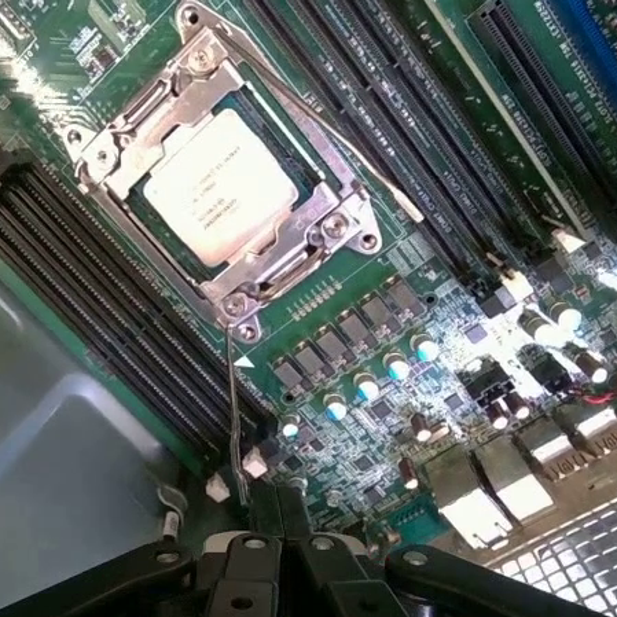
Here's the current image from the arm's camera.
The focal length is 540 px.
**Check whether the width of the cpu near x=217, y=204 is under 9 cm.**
yep

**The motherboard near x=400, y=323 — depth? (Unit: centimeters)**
approximately 20.4 cm

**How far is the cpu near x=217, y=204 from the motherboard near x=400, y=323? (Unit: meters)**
approximately 0.082 m

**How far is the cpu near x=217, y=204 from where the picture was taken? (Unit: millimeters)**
approximately 187 mm

